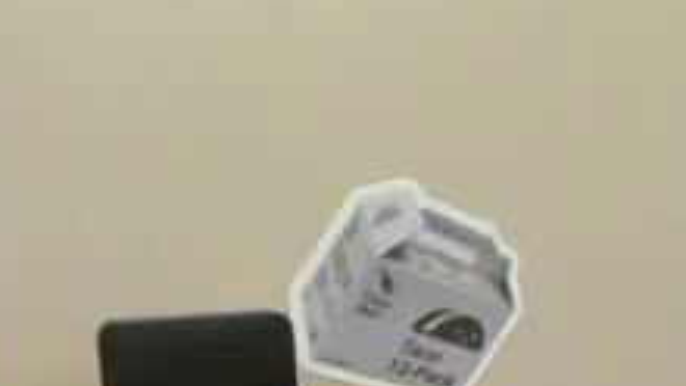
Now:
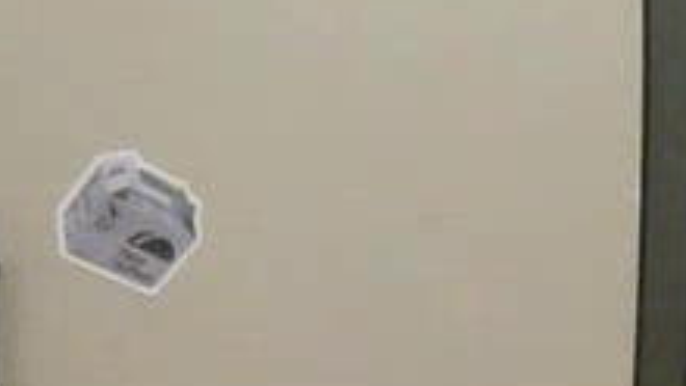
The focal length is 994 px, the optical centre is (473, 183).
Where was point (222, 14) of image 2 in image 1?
[464, 17]
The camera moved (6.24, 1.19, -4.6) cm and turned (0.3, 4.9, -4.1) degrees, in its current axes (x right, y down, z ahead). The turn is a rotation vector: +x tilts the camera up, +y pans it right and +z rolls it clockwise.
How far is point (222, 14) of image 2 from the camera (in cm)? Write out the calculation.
Match in image 1: (464, 17)
Lens distortion: too large to triangulate
Depth ≈ 32.7 cm
